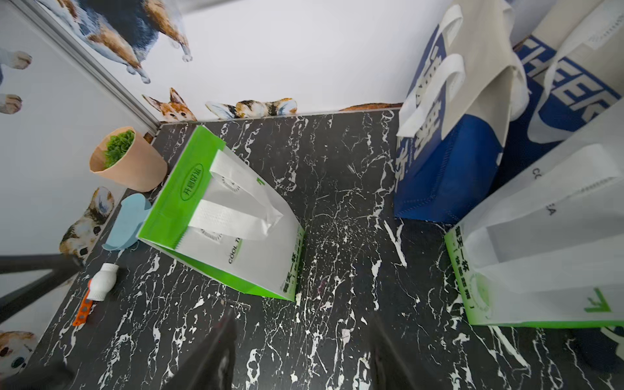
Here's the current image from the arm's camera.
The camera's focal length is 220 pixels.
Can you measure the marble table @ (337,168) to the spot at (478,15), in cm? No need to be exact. Roughly 30 cm in a straight line.
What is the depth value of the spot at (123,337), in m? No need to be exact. That's 0.44 m.
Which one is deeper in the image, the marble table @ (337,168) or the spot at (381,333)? That's the marble table @ (337,168).
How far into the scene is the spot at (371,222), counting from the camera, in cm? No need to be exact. Maybe 40 cm.
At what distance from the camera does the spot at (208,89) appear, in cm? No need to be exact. Roughly 61 cm.
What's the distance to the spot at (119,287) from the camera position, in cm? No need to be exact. Around 49 cm.
